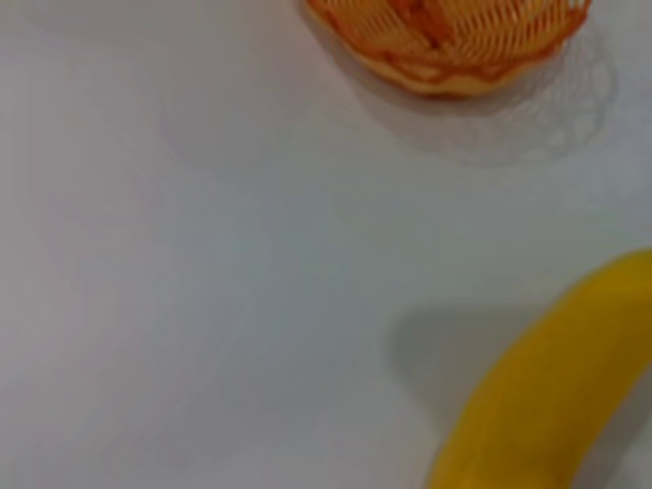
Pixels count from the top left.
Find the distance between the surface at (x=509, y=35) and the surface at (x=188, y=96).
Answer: about 6 inches
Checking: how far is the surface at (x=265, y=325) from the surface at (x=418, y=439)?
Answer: about 3 inches
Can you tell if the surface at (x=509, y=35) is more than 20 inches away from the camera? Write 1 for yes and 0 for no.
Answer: 0
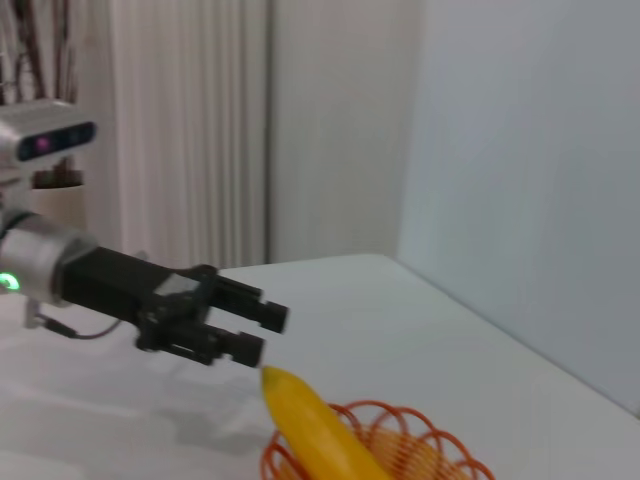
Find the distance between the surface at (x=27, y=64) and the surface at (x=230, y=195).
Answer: about 26 inches
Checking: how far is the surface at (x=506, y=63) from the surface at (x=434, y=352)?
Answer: about 12 inches
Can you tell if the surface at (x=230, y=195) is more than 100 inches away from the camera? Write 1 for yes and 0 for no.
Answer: 0
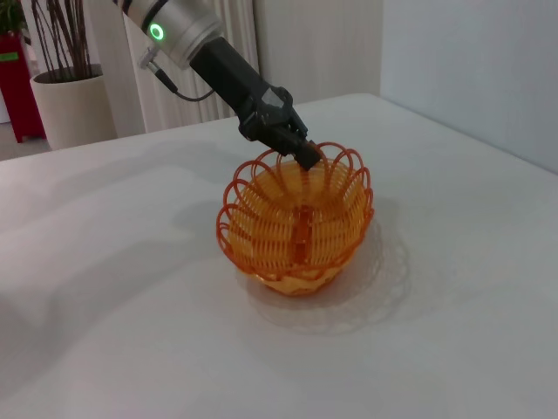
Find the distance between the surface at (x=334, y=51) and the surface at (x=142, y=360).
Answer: about 35 inches
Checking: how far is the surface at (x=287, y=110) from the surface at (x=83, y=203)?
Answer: about 11 inches
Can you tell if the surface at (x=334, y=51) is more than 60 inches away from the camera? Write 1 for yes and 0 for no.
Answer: 0
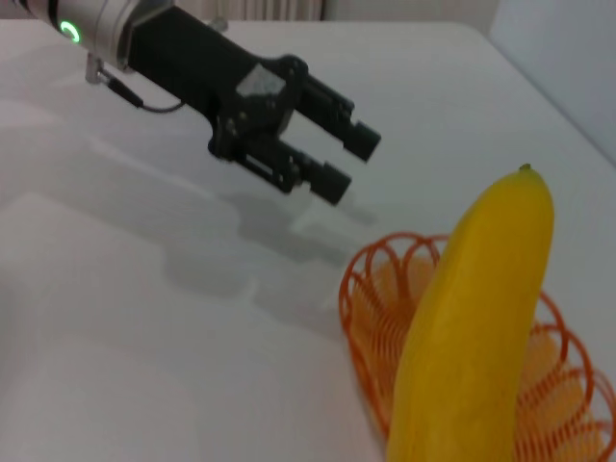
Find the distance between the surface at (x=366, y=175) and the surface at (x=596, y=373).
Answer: about 9 inches
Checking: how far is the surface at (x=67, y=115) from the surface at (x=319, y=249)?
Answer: about 10 inches
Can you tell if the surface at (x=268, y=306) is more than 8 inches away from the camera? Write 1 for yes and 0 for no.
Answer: 1
